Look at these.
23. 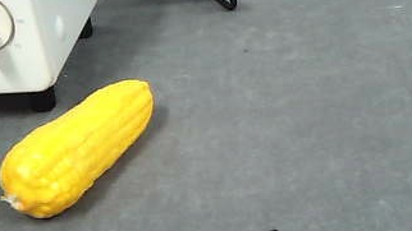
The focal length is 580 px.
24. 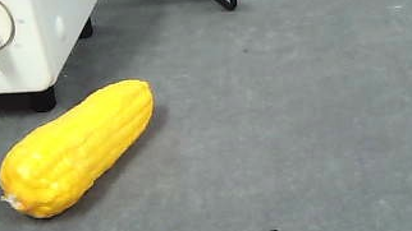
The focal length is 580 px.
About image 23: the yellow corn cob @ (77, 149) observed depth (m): 0.327
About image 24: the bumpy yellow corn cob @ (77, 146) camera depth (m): 0.328
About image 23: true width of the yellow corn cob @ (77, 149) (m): 0.043
